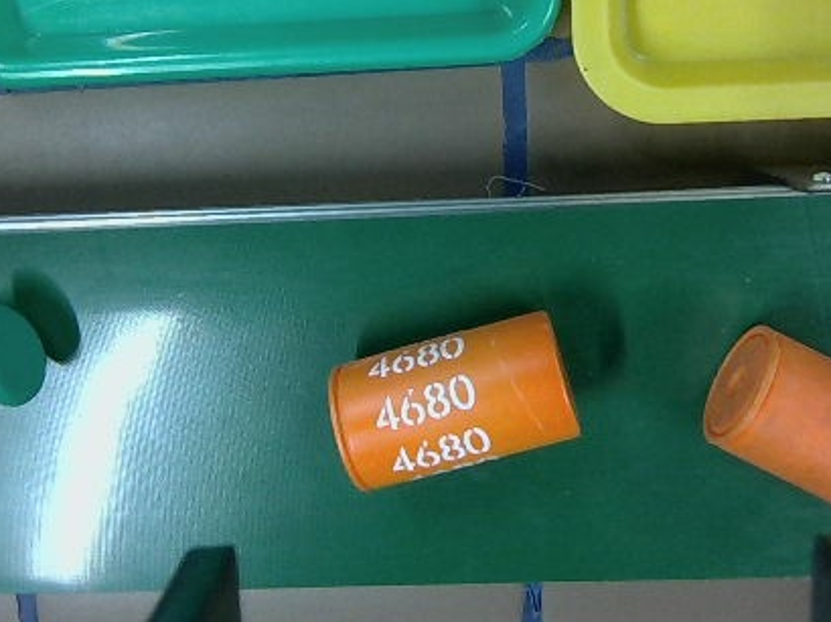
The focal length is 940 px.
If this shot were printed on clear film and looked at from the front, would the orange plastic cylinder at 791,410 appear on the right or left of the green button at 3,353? Right
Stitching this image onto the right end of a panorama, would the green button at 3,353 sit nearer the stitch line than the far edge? Yes
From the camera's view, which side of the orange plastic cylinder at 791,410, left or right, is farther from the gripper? Right
